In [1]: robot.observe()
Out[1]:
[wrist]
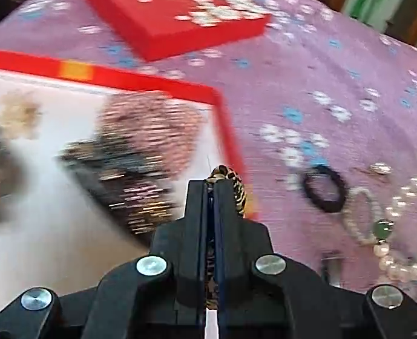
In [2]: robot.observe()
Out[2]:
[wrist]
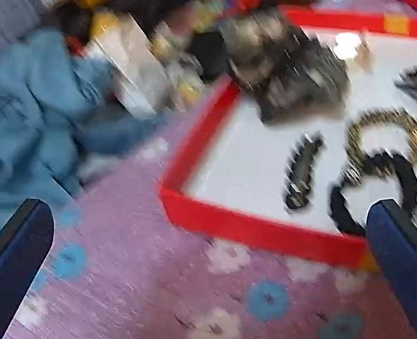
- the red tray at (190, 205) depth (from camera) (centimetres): 19.8
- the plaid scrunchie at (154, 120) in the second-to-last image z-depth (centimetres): 28.7
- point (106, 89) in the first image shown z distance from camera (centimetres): 33.0
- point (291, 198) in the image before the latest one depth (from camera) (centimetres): 33.4
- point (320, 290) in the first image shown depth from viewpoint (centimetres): 7.6
